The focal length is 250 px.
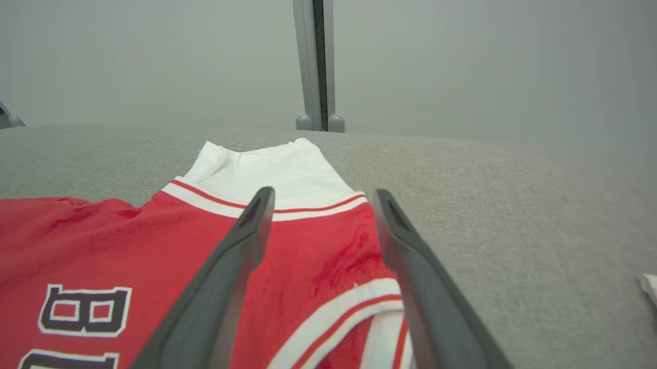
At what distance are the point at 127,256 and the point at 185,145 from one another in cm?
16.5

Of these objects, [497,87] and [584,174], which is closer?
[584,174]

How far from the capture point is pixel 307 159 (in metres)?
0.240

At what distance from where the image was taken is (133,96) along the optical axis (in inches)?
24.95

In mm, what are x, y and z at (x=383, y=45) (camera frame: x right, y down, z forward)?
(108, -259, 481)

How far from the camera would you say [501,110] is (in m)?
0.509

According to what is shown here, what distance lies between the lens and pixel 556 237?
6.36 inches

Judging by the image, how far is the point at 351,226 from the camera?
6.35 inches

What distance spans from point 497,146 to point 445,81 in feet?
0.937

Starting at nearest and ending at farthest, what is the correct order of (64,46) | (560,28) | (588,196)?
(588,196) < (560,28) < (64,46)

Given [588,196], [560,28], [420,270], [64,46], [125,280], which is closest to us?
[420,270]

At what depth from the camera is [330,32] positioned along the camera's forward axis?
1.574 ft

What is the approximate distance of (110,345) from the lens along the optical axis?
11.7 centimetres

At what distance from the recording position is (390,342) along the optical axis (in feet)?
0.387

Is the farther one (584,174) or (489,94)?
(489,94)

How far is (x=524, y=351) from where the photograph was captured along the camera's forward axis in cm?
11.3

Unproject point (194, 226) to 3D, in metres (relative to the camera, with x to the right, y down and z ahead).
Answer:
(-0.090, 0.031, 0.170)

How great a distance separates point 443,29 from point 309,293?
0.507 m

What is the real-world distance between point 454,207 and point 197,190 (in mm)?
196

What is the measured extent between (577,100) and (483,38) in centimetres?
23.0

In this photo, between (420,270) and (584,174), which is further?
(584,174)

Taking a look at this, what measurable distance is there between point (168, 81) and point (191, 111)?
8.2 centimetres

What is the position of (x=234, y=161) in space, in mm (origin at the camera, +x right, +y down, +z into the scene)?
(-88, -19, 239)
